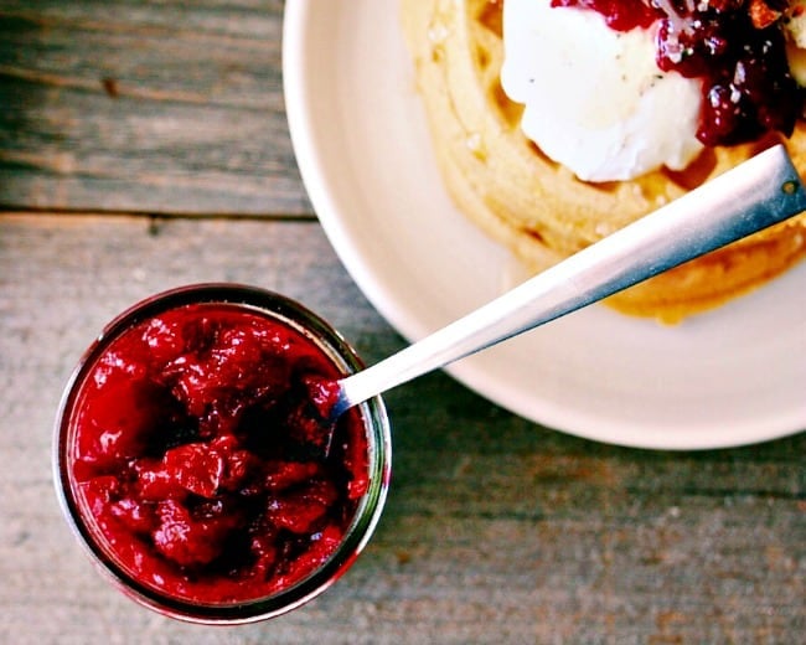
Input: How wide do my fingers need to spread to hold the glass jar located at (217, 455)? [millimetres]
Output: 75 millimeters
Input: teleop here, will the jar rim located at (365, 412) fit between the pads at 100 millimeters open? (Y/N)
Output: Y
